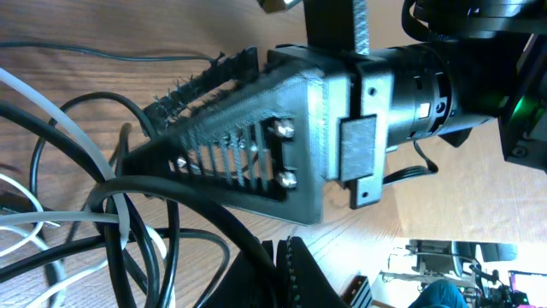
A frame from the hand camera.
range to the spot at 227,276 ... 6.6 cm
range to the spot at 179,54 ... 35.1 cm
range to the spot at 97,99 ... 27.1 cm
range to the spot at 447,159 ... 79.5 cm
